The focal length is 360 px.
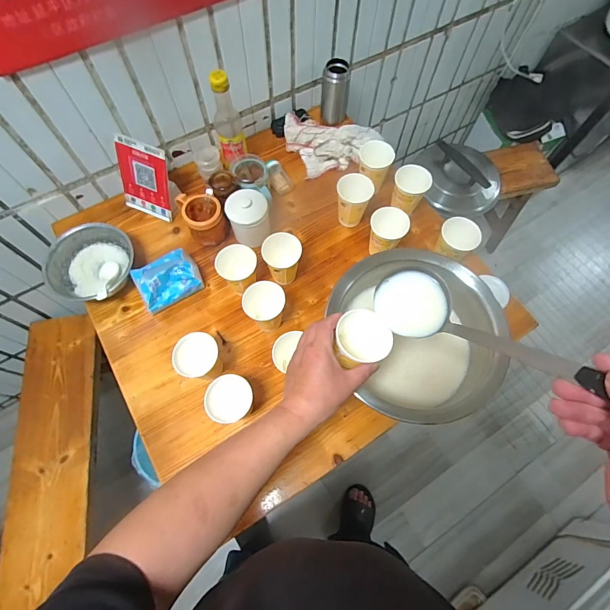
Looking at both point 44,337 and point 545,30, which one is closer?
point 44,337

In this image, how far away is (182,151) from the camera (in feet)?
2.891

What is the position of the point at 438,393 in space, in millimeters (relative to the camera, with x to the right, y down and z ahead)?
(235, 157, 632)

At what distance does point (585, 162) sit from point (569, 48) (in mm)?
652

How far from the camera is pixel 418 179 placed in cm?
76.4

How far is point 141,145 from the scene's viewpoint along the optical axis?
73.7cm

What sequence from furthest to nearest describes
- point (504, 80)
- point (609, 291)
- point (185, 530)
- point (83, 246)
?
point (609, 291), point (504, 80), point (83, 246), point (185, 530)

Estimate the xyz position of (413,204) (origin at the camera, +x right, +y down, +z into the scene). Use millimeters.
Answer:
(238, -220, 788)

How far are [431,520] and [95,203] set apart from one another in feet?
4.493

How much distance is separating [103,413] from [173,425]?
0.718 meters

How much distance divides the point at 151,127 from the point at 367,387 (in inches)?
28.33

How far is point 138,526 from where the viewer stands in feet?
1.009

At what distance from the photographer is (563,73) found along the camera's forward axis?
4.201ft

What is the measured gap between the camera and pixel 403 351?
0.679 metres

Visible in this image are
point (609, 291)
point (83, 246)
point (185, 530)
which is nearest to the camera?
point (185, 530)

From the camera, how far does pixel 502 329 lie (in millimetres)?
592

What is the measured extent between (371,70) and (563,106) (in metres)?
0.867

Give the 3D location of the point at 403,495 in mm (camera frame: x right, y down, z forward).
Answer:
(337, 650, 1223)

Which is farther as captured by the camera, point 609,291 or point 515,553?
point 609,291

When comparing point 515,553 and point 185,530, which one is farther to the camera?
point 515,553

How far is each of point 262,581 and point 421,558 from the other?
1.084 metres

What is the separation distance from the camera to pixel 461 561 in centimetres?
116.5

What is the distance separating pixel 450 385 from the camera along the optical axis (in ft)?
2.081
